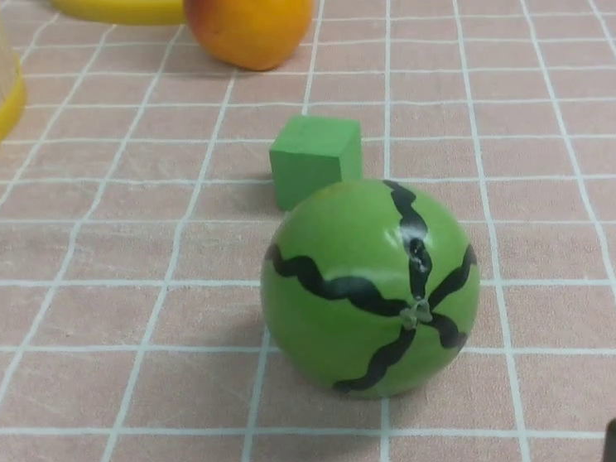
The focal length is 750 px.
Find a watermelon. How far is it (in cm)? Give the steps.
Position in the image: (368, 268)
Edges: (261, 288), (478, 288)
Size in the image = 478 - 261 = 217 px
True size ≈ 7.2 cm
Depth = focal length · true size / size in the image = 750 · 7.2 / 217 = 24.9 cm
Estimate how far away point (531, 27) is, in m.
0.504
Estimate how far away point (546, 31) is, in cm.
49.9
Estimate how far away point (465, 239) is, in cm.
25.2
